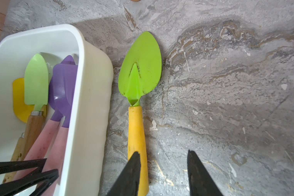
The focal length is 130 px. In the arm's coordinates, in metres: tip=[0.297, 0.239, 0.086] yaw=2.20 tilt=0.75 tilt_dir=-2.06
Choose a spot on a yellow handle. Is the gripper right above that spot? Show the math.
Yellow handle: pixel (136, 135)
Spot straight below the gripper: (188, 140)
Offset right in the image ≈ -0.057 m
Offset up in the image ≈ 0.005 m
Image right, in the arm's axes = (cos(yaw), sin(yaw)) = (cos(2.20), sin(2.20)) = (-0.589, 0.808)
Image up, in the arm's axes = (-sin(yaw), cos(yaw)) = (-0.808, -0.589)
Move = offset right × image right + offset up × image up = -0.057 × (-0.589, 0.808) + 0.005 × (-0.808, -0.589) = (0.030, -0.049) m
Goal = tip + move = (0.297, 0.239) + (0.030, -0.049) = (0.327, 0.190) m
Length of the move = √(0.030² + (-0.049)²) = 0.057 m
Lined up (within 0.02 m)? 0.057 ≥ 0.02, so no
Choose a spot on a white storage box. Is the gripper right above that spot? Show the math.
White storage box: pixel (87, 91)
Spot straight below the gripper: (188, 140)
Offset right in the image ≈ -0.103 m
Offset up in the image ≈ 0.054 m
Image right, in the arm's axes = (cos(yaw), sin(yaw)) = (cos(2.20), sin(2.20)) = (-0.589, 0.808)
Image up, in the arm's axes = (-sin(yaw), cos(yaw)) = (-0.808, -0.589)
Move = offset right × image right + offset up × image up = -0.103 × (-0.589, 0.808) + 0.054 × (-0.808, -0.589) = (0.017, -0.115) m
Goal = tip + move = (0.297, 0.239) + (0.017, -0.115) = (0.314, 0.124) m
Length of the move = √(0.017² + (-0.115)²) = 0.116 m
Lined up (within 0.02 m)? 0.116 ≥ 0.02, so no
